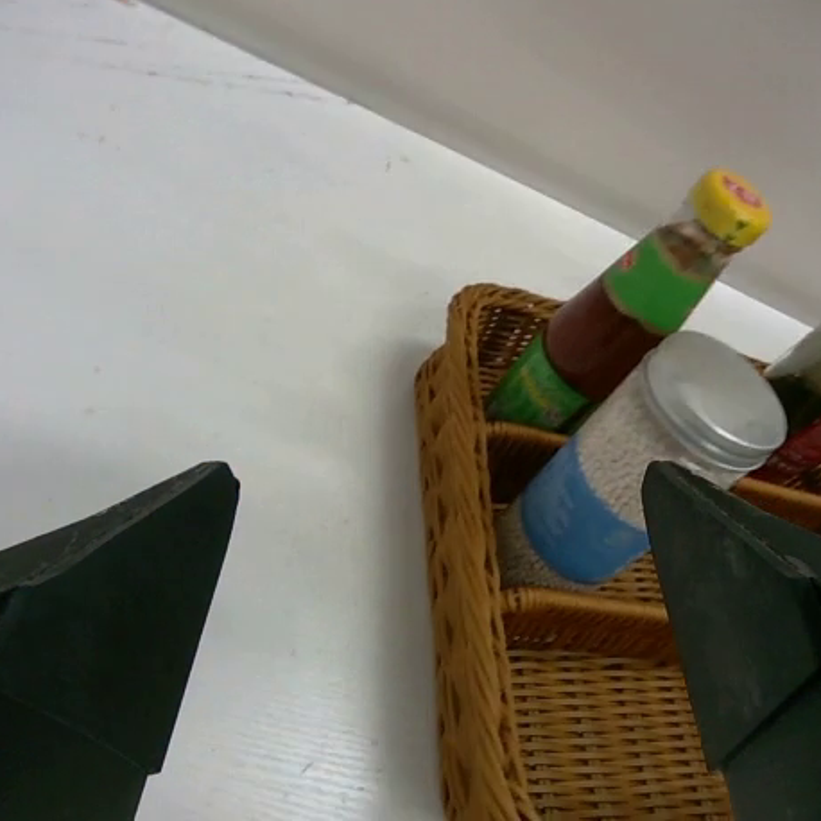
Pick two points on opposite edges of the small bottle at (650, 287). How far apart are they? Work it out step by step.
Physical span ≈ 15.2 cm
Edge pixels: (512, 420), (753, 191)
Span in pixels = √((753 − 512)² + (420 − 191)²) = 332 px
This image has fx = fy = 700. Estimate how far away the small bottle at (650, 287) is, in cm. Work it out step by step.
Depth = focal length × physical span ÷ span in pixels = 700 × 15.2 ÷ 332 = 32.0 cm
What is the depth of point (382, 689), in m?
0.303
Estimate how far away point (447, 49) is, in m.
0.564
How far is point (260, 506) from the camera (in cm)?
33.0
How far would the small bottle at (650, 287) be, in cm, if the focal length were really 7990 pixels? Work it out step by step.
Depth = focal length × physical span ÷ span in pixels = 7990 × 15.2 ÷ 332 = 365.8 cm
